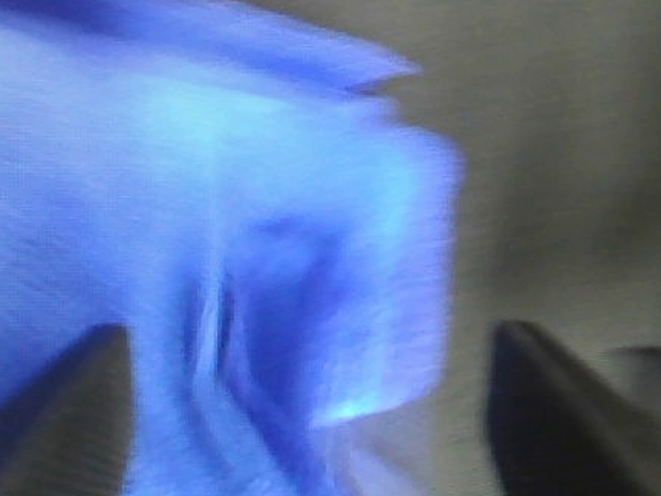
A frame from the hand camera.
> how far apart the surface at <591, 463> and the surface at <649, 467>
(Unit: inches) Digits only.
0.3
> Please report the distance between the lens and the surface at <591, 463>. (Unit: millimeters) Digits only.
88
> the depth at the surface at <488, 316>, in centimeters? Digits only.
27.7
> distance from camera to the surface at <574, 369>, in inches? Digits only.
4.1
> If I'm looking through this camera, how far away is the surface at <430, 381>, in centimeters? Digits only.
26.1
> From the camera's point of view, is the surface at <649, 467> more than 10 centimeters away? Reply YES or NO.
NO
